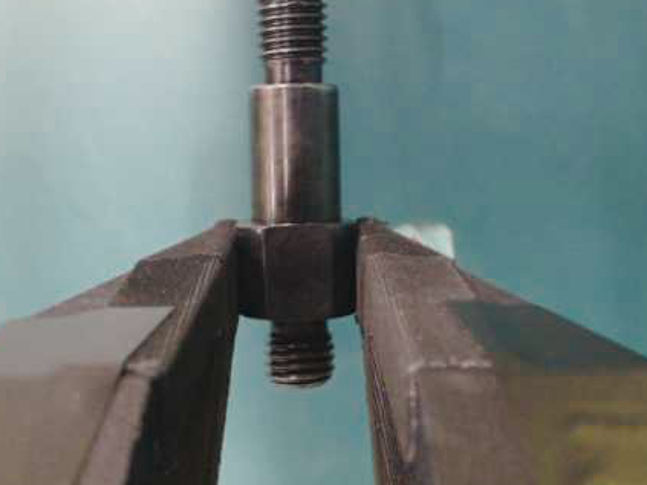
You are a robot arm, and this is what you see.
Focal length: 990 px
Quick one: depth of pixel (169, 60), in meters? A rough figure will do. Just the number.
0.22

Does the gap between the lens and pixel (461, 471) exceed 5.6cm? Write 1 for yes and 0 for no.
1

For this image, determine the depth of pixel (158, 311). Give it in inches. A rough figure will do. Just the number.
4

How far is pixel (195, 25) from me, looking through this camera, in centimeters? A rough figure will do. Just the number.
22

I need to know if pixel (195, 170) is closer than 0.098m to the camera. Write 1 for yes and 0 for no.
0

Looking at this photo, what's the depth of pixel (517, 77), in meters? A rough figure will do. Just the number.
0.22

